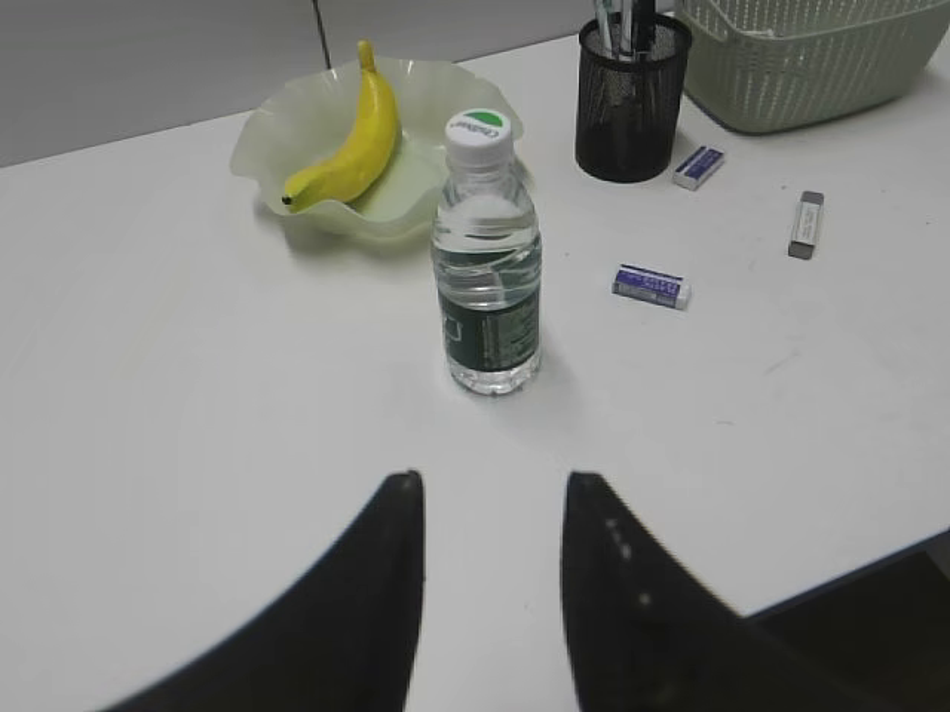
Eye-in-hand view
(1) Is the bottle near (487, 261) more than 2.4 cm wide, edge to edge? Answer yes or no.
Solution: yes
